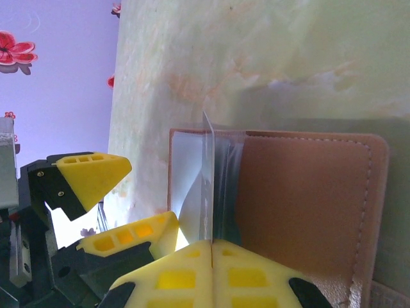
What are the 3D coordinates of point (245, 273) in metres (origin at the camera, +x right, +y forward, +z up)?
(0.011, 0.070, -0.033)

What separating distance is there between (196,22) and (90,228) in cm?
65.1

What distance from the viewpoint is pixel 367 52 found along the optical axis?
0.08 meters

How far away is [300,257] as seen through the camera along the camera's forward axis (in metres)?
0.09

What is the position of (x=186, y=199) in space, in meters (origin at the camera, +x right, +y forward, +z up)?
(-0.013, 0.161, -0.029)

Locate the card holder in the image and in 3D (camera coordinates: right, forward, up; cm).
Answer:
[307,199], at (3.6, 8.8, -1.6)

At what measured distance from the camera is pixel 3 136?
123 mm

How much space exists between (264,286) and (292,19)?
0.10 meters

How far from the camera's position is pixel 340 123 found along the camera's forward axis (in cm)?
8.4

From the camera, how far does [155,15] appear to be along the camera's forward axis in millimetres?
299

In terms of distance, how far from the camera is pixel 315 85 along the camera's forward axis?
3.70 inches

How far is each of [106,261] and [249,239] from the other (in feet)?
0.24

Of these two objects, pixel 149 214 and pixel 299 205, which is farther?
pixel 149 214

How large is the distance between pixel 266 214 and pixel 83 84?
63.3 cm

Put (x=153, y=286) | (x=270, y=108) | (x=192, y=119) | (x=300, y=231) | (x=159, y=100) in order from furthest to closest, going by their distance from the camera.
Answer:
(x=159, y=100) → (x=192, y=119) → (x=270, y=108) → (x=300, y=231) → (x=153, y=286)

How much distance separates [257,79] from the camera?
0.406 feet

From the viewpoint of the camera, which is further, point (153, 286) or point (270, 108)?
point (270, 108)

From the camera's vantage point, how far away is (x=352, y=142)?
7.7 cm
